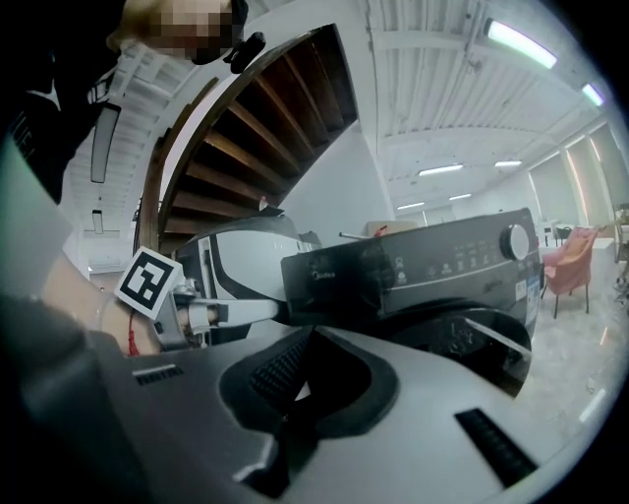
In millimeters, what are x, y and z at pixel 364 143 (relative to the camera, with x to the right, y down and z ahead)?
(609, -1419, 1603)

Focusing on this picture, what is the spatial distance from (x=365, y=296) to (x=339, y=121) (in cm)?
205.3

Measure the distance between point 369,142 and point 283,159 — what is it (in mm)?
1259

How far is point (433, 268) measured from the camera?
20.2 centimetres

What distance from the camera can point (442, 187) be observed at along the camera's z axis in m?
3.428

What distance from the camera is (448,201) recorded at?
3.809 metres

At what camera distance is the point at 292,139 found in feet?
4.295

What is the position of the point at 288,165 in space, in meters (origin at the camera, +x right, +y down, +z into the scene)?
(-0.326, -0.994, 1.526)

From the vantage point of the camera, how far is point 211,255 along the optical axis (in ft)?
1.739

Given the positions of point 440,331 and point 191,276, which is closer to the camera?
point 440,331

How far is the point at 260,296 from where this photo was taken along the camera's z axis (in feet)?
1.704

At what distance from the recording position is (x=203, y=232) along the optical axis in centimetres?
56.1

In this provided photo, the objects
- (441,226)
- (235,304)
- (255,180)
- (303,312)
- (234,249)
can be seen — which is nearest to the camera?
(235,304)

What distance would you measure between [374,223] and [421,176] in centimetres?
294.8

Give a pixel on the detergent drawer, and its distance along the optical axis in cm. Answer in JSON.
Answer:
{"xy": [328, 274], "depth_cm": 26.8}

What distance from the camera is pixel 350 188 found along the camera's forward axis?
166.4 centimetres

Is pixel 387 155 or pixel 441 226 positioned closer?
pixel 441 226

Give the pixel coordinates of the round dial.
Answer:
(515, 240)

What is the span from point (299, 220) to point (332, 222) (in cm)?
42.3
